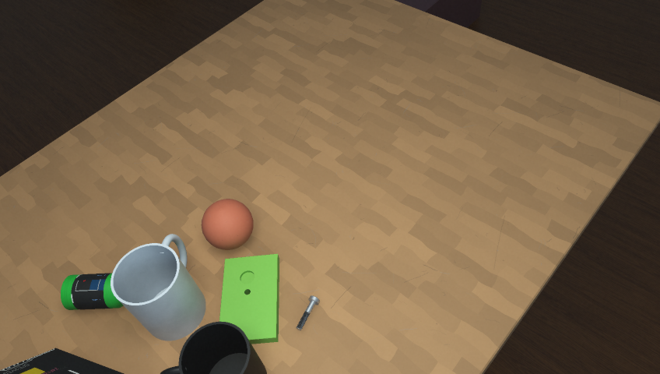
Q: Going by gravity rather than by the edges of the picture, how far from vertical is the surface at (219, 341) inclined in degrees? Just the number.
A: 0
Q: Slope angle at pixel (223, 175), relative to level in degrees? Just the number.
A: 0
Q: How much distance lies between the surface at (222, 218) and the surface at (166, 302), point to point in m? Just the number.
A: 0.141
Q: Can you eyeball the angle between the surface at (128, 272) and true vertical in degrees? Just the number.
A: 0
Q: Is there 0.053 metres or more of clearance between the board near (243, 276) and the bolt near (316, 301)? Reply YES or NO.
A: NO
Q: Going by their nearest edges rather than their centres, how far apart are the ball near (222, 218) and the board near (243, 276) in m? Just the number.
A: 0.012
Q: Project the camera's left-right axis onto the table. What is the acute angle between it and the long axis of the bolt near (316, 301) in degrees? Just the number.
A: 63
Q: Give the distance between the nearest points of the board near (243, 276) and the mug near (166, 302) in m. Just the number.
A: 0.025
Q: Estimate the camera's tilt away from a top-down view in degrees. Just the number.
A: 38
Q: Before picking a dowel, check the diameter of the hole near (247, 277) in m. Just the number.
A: 0.020
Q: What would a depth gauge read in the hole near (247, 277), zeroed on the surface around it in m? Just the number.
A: 0.004
